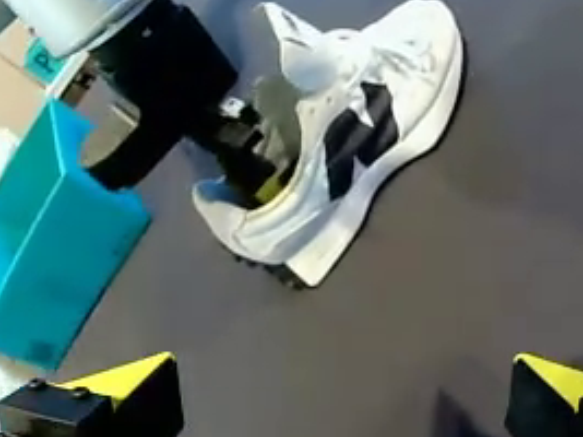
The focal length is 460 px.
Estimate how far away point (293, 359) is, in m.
0.367
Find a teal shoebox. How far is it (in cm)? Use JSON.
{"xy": [53, 241], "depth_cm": 48.8}
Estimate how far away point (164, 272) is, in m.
0.512
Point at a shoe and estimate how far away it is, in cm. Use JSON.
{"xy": [378, 88], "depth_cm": 36.4}
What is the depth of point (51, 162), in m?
0.768
